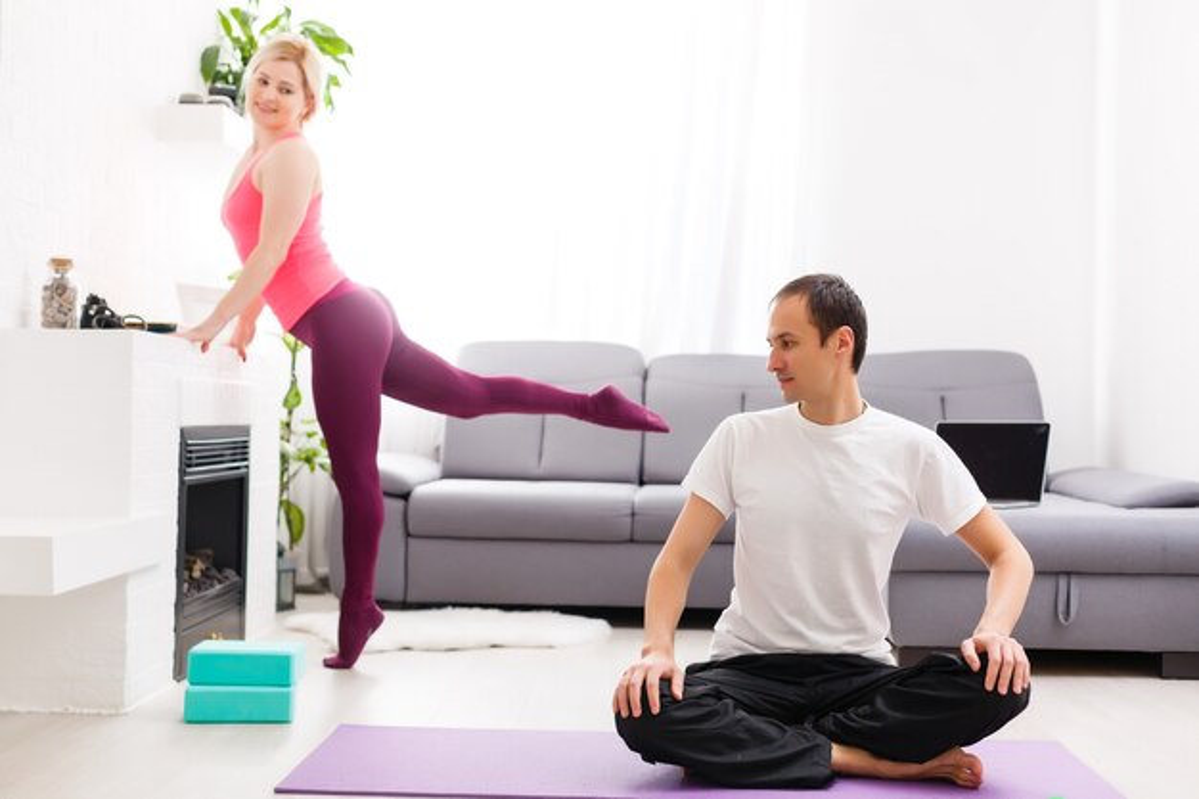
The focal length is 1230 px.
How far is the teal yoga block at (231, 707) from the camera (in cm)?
270.1
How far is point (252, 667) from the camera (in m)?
2.736
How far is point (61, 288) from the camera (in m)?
3.035
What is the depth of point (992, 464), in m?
3.736
